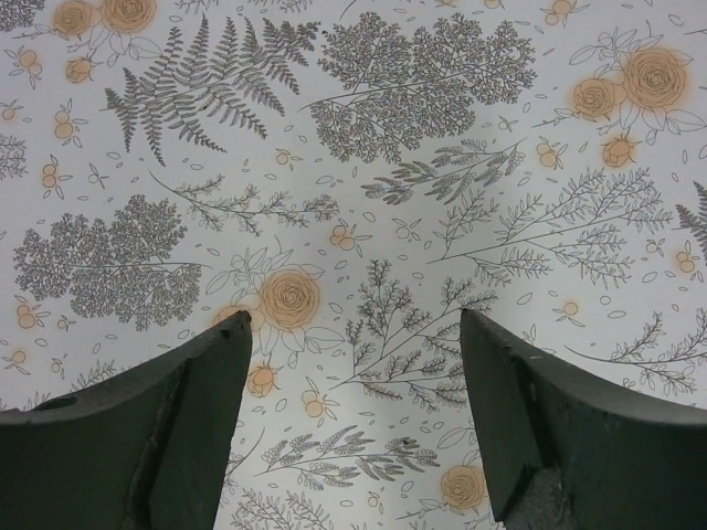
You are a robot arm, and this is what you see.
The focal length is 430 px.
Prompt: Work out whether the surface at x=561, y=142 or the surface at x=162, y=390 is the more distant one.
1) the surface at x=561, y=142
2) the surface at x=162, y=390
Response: 1

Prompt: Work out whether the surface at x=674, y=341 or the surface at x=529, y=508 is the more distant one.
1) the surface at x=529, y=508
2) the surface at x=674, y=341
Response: 2

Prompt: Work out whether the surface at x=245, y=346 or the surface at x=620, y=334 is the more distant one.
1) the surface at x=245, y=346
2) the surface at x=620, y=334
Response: 2

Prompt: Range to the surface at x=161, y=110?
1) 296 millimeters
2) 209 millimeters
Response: 1

